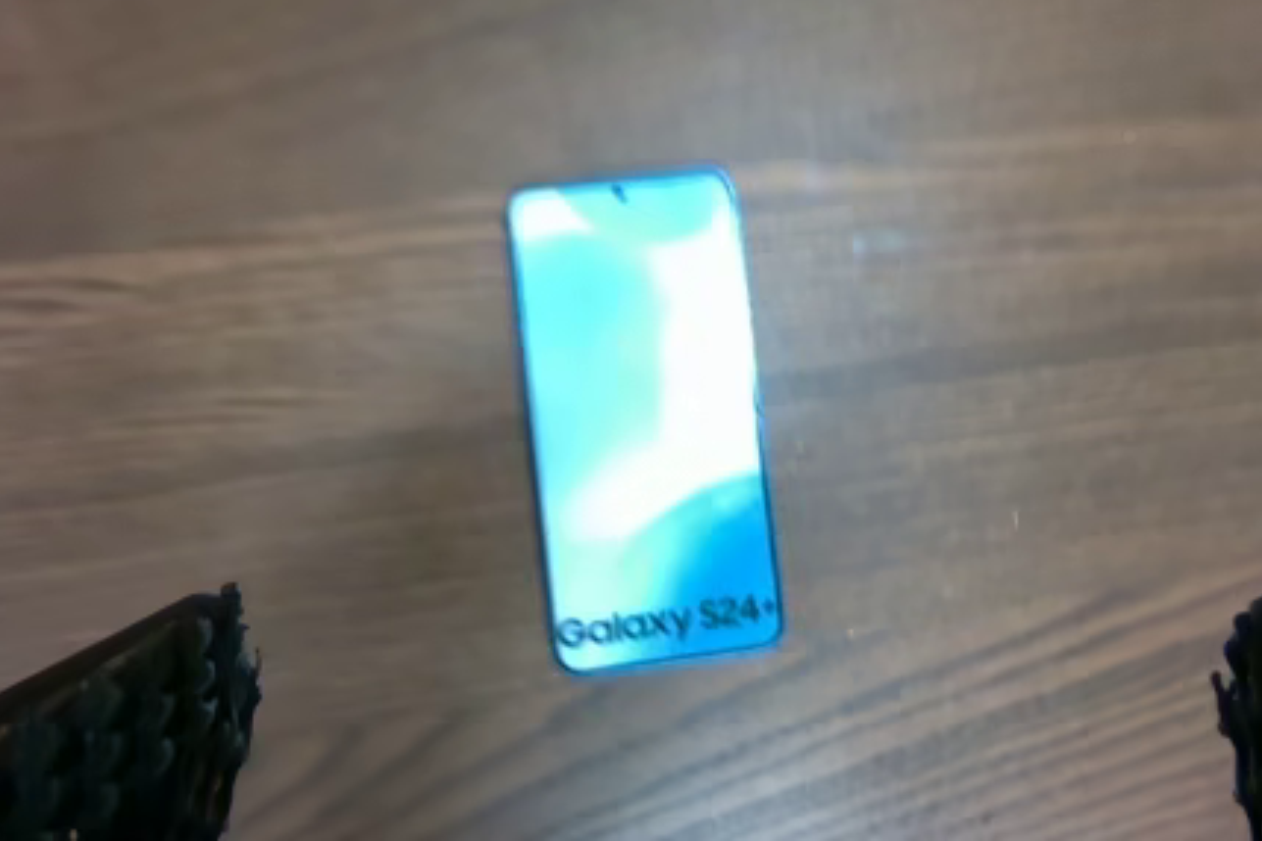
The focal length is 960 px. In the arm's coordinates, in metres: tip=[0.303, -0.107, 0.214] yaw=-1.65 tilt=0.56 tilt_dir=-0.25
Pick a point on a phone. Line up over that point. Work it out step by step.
Phone: pixel (645, 413)
Where the gripper would land: (638, 476)
Offset right in the image ≈ 0.001 m
Offset up in the image ≈ 0.020 m
Image right, in the arm's axes = (cos(yaw), sin(yaw)) = (cos(-1.65), sin(-1.65)) = (-0.079, -0.997)
Image up, in the arm's axes = (-sin(yaw), cos(yaw)) = (0.997, -0.079)
Move = offset right · image right + offset up · image up = 0.001 · (-0.079, -0.997) + 0.020 · (0.997, -0.079) = (0.020, -0.003) m
Goal = tip + move = (0.303, -0.107) + (0.020, -0.003) = (0.323, -0.110) m
Length of the move = √(0.020² + (-0.003)²) = 0.02022 m
Already lined up (within 0.02 m)? 0.02022 ≥ 0.02, so no
